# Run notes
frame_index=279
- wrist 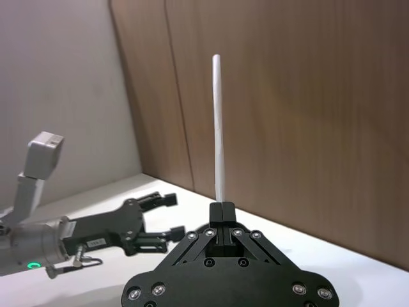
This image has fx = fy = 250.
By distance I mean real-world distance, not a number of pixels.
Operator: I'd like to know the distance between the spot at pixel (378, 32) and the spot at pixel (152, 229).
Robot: 50.1 centimeters
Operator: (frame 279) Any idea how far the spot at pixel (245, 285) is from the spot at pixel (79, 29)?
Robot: 97.1 centimeters
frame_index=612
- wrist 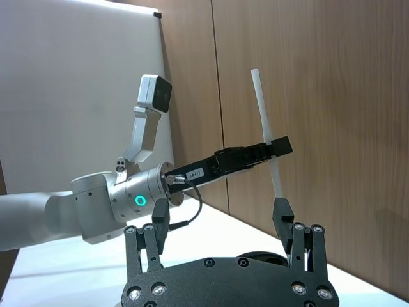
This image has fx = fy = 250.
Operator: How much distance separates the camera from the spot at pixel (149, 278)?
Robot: 11.5 centimeters
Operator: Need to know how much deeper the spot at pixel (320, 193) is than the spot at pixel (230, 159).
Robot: 17.5 centimeters
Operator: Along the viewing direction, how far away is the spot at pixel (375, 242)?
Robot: 36.3 centimeters
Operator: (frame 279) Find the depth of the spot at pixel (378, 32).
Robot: 28.9 centimeters
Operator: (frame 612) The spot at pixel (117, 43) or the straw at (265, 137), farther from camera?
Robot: the spot at pixel (117, 43)
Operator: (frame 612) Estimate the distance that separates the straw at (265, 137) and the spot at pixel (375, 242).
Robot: 24.7 centimeters
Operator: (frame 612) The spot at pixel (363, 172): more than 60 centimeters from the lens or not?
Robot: no
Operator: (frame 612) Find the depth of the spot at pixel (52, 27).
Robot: 75.2 centimeters
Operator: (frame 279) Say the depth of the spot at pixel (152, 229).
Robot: 53.5 centimeters
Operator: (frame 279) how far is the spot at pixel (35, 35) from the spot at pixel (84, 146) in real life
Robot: 37.0 centimeters
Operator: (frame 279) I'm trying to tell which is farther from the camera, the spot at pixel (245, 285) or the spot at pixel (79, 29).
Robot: the spot at pixel (79, 29)
